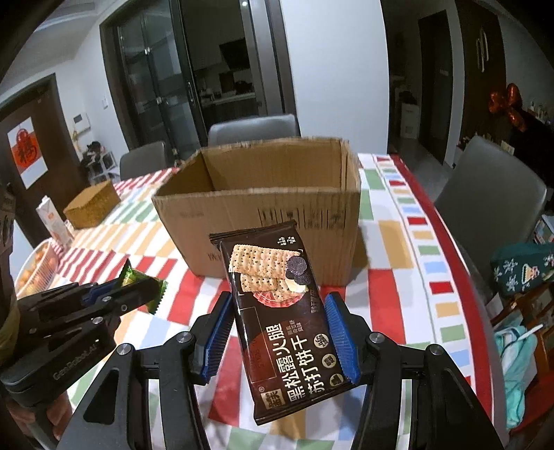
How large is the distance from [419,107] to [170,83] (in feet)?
10.74

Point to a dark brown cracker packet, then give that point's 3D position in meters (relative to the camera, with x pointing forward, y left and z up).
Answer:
(280, 311), at (0.106, -0.002, -0.045)

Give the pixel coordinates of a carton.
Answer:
(54,221)

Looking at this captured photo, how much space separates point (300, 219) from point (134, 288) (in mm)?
153

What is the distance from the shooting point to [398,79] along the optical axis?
2.53m

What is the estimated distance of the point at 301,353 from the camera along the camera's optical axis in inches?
3.62

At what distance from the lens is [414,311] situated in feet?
0.71

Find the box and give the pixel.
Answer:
(262, 221)

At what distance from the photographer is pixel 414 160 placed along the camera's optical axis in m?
2.19

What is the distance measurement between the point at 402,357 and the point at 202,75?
422.2 cm

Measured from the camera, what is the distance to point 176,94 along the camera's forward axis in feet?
4.45

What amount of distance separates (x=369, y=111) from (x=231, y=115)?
8.793 ft

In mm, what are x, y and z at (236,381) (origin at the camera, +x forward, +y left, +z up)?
(190, 47, -173)

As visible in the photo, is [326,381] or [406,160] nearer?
[326,381]

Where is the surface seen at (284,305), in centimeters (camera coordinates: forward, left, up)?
(10.8, -0.4, -4.3)

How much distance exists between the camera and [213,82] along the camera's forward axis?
3.11 m

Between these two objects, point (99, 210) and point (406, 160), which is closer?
point (99, 210)

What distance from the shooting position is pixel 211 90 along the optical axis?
3198 mm

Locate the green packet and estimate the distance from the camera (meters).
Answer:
(157, 301), 0.142 meters

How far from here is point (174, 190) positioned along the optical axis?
0.884ft

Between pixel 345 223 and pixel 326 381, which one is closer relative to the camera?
pixel 326 381
